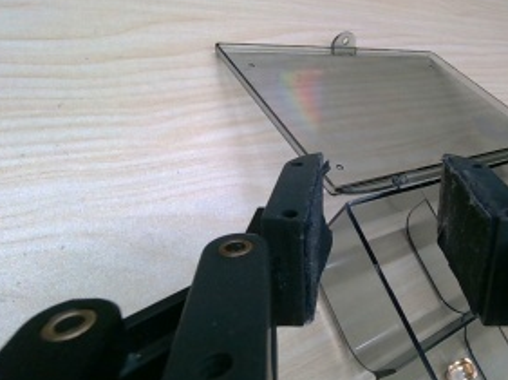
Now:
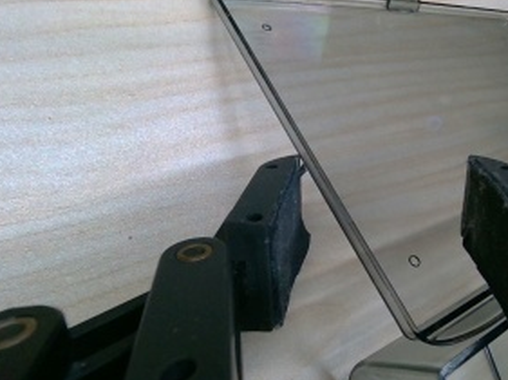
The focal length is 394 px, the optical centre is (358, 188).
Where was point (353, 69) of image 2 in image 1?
[311, 89]
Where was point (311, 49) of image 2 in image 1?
[282, 78]
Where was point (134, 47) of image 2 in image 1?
[177, 79]
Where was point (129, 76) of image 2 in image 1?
[175, 93]
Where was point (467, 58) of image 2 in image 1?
[396, 82]
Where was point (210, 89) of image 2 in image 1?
[221, 99]
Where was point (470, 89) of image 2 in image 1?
[400, 100]
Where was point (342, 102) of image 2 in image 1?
[304, 107]
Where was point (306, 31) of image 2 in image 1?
[278, 68]
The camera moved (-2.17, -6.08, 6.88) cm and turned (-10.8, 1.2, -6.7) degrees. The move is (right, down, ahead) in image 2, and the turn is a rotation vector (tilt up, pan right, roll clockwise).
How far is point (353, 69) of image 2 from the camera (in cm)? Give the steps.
In image 1: (311, 89)
Lens distortion: small
With the camera's turn undone = (311, 89) rotated by (10.8, -1.2, 6.7) degrees = (316, -1)
Disparity in y = -1 - 69 = -70 px
Pixels from centre = -1 - 188 = -189 px
Depth = (focal length * move down - pixels from centre * move ahead) / disparity = (394 * (-6.08) - (-189) * 6.88) / (-70) = (-2395.52 - (-1300.32)) / (-70) = -1095.2 / (-70) = 15.6 cm
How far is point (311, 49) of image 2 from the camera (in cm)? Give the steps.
In image 1: (282, 78)
Lens distortion: small
With the camera's turn undone = (282, 78) rotated by (10.8, -1.2, 6.7) degrees = (286, -18)
Disparity in y = -18 - 49 = -67 px
Pixels from centre = -18 - 188 = -206 px
Depth = (focal length * move down - pixels from centre * move ahead) / disparity = (394 * (-6.08) - (-206) * 6.88) / (-67) = (-2395.52 - (-1417.28)) / (-67) = -978.24 / (-67) = 14.6 cm
